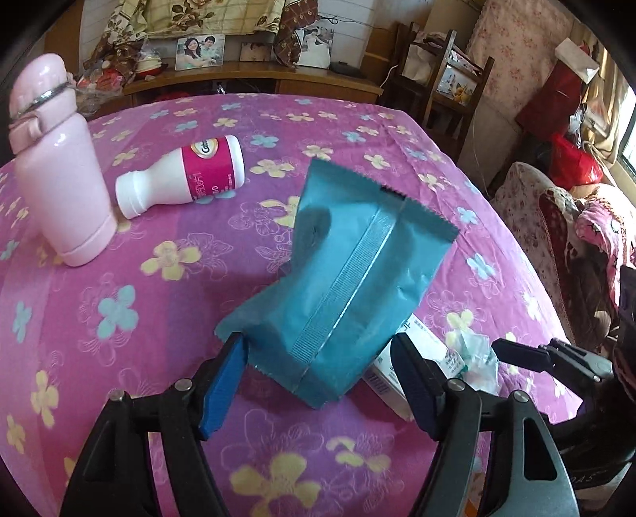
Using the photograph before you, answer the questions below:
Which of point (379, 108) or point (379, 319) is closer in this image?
point (379, 319)

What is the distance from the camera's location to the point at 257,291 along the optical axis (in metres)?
0.152

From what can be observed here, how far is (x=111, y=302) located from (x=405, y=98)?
1.489 m

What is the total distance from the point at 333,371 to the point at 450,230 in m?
0.091

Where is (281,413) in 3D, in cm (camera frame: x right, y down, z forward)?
(-1.9, 7.4, 11.3)

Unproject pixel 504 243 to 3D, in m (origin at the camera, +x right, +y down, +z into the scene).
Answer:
(0.259, -0.041, 0.263)

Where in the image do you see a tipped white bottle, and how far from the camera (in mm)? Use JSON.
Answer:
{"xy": [187, 174], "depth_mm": 153}

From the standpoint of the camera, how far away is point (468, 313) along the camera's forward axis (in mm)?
178

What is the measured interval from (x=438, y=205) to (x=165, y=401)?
1.021 ft

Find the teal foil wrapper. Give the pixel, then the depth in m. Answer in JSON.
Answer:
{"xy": [342, 286], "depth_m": 0.108}

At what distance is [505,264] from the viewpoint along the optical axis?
23.5cm

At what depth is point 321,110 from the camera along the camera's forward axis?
0.384 m

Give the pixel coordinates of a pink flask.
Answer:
(59, 167)

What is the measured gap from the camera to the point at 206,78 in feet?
2.471

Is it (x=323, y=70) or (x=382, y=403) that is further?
(x=323, y=70)

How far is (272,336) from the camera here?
104 millimetres

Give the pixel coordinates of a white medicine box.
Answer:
(391, 375)

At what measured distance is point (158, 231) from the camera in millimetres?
162

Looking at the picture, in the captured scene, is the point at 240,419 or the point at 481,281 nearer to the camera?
the point at 240,419

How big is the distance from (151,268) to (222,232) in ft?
0.199

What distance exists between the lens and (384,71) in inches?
42.94
